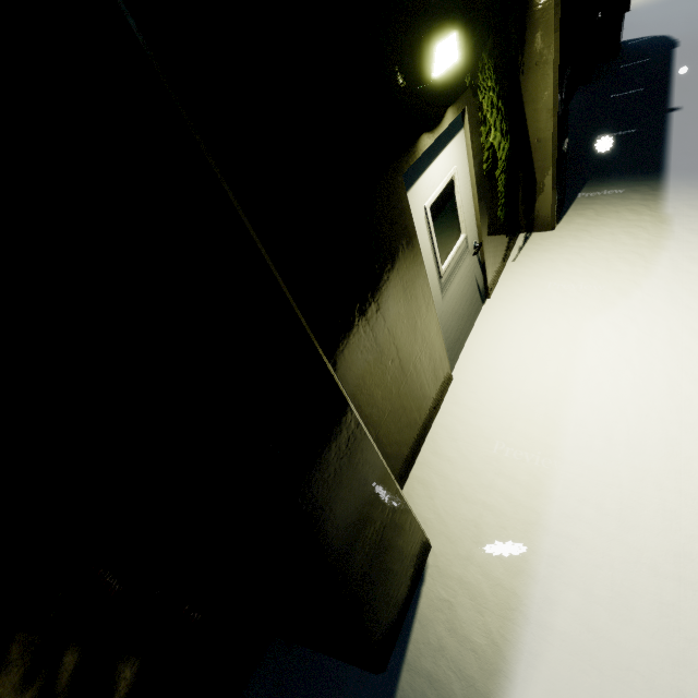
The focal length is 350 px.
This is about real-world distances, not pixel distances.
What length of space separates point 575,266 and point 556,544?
3.68 m

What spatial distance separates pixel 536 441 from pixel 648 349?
1566 millimetres

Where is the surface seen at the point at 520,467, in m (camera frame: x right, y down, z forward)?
(1.56, 1.07, 3.17)

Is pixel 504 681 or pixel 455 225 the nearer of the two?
pixel 504 681

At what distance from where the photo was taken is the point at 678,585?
2303 mm

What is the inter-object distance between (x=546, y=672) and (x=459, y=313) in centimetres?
316

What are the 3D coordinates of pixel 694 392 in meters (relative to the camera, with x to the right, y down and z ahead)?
(3.07, 0.38, 3.11)

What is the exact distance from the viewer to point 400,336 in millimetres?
2967

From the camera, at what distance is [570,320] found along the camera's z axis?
163 inches

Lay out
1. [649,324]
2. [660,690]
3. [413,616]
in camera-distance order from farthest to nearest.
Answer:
[649,324] > [413,616] > [660,690]

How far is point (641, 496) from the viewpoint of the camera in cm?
270

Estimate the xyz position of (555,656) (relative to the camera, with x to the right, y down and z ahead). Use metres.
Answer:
(1.34, 1.99, 2.26)

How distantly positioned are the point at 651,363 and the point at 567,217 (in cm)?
324

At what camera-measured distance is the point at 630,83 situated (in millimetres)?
8773

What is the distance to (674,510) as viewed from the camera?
257 cm

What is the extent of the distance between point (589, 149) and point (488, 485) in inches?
294

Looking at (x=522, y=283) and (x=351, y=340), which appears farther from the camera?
(x=522, y=283)

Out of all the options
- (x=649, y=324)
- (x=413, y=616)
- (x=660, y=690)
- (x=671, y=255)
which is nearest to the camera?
(x=660, y=690)

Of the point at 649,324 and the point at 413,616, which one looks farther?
the point at 649,324

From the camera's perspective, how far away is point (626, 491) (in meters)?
2.76

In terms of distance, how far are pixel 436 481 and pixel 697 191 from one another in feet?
18.7

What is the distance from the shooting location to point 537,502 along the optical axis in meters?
2.92

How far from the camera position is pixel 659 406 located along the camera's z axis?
123 inches
